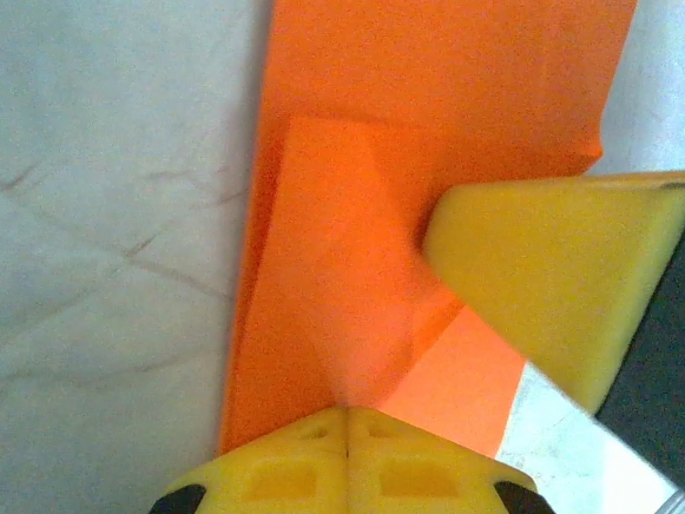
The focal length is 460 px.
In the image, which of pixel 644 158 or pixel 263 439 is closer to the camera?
pixel 263 439

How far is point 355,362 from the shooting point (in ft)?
0.295

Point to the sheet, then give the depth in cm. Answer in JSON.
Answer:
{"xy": [445, 68], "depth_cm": 8.0}

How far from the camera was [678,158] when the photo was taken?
163mm

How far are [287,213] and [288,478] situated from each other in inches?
1.61

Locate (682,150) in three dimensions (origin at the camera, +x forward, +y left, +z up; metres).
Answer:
(0.163, -0.121, 0.038)

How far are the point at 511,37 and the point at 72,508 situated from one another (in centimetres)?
10.7

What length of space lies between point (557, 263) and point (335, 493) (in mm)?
45

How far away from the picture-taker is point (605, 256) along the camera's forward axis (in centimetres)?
6.2

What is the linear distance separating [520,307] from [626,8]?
0.087 metres

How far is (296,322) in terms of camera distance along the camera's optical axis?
7.7 cm

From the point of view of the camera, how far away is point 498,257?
0.076 m

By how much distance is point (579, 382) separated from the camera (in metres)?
0.067

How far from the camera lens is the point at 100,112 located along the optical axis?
2.01 inches

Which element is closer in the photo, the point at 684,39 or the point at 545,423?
the point at 684,39

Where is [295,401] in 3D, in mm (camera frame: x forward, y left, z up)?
(83, 8, -26)

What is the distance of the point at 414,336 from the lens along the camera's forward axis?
0.099 meters
